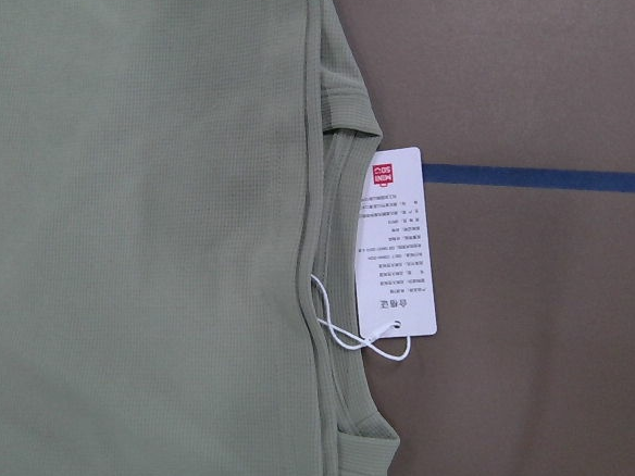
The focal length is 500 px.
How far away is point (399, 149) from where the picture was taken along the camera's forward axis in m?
0.271

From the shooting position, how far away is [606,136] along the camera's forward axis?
0.258 meters

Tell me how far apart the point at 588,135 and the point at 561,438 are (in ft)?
0.505

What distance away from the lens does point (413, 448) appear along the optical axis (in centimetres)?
26.3

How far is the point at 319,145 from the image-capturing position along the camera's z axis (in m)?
0.275

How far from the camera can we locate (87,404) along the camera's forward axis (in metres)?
0.286

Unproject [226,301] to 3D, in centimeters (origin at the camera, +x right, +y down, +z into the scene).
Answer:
(-5.0, 3.5, 27.7)

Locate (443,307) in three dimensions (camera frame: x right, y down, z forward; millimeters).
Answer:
(66, 36, 264)

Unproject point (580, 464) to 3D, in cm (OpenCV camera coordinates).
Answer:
(13.1, 11.3, 25.1)

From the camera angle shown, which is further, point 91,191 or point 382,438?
point 91,191

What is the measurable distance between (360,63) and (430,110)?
0.151 ft

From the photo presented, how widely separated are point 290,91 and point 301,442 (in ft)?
0.626

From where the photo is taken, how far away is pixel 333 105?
275 mm

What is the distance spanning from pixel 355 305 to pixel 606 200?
138 millimetres

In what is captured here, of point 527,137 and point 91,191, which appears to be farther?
point 91,191

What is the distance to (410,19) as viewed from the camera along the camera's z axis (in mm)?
274

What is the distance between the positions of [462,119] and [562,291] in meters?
0.103

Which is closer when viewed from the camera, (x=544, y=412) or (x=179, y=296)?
(x=544, y=412)

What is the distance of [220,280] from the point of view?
278mm

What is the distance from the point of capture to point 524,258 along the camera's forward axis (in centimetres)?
26.0

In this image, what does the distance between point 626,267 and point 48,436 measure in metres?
0.329
